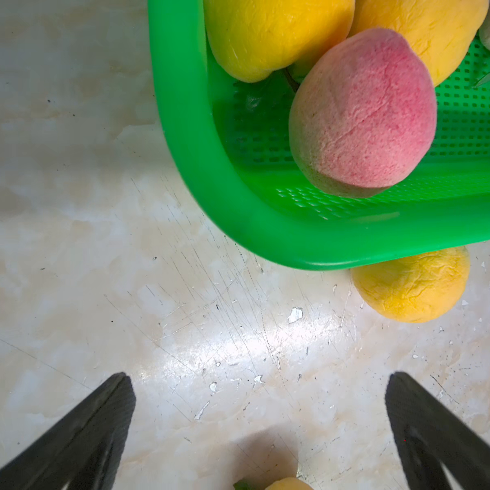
Is the peach @ 363,116 left or right of the robot hand? Right
How far does the hand need to go straight ahead to be even with the peach @ 363,116? Approximately 6.2 cm
For alignment with the peach @ 363,116, how much vertical motion in the tool frame does the gripper need? Up: 7.8 cm
